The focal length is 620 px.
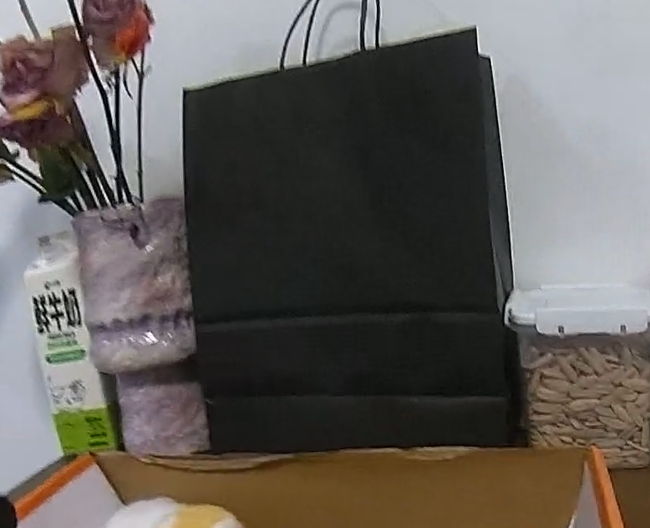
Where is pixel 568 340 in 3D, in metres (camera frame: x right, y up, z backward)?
(0.169, -0.050, -0.408)

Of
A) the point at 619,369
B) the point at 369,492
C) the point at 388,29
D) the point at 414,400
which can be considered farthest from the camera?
the point at 388,29

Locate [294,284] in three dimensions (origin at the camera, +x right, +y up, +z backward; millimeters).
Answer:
(-24, -15, -486)

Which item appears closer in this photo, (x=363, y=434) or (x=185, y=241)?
(x=363, y=434)

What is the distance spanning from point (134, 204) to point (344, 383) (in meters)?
0.242

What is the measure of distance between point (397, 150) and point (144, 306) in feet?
0.837

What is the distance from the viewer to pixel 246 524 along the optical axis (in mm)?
367

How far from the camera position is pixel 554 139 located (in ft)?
1.649

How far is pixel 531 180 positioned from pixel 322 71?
19.9 cm

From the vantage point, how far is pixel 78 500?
0.367 metres

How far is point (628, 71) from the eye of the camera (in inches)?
18.51

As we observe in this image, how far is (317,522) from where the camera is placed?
0.351 metres

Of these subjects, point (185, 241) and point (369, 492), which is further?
point (185, 241)

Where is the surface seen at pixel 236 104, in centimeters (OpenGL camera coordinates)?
(-7.5, 13.2, -49.7)

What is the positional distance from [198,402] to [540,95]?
1.349 ft

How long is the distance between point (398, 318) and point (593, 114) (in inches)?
9.62

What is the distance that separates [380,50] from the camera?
44.3cm

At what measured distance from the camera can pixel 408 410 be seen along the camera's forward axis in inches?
17.85

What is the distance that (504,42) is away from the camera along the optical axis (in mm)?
509

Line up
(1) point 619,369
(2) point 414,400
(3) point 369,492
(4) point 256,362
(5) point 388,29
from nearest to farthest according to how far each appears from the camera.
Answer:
(3) point 369,492 → (1) point 619,369 → (2) point 414,400 → (4) point 256,362 → (5) point 388,29

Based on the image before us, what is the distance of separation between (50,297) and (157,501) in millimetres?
336

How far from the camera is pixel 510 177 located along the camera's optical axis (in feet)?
1.708

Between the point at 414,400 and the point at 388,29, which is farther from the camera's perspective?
the point at 388,29
